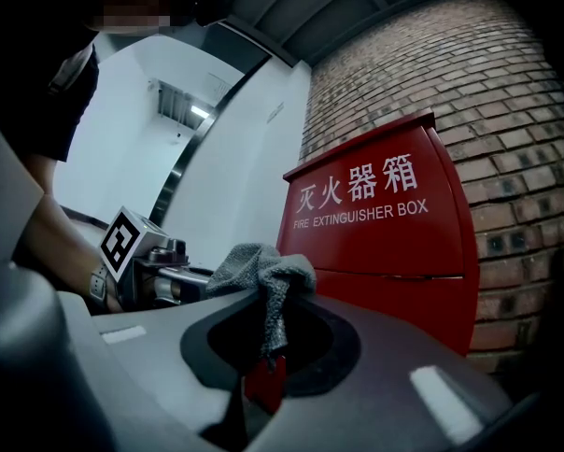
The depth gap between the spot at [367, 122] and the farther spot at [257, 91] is 35.7cm.
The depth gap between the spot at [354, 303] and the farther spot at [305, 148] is 57.2cm.
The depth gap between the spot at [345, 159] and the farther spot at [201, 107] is 188.1cm.
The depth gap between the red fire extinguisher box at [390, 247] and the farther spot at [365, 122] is 30.0cm.
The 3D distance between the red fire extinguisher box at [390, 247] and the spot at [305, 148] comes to 75.1cm.
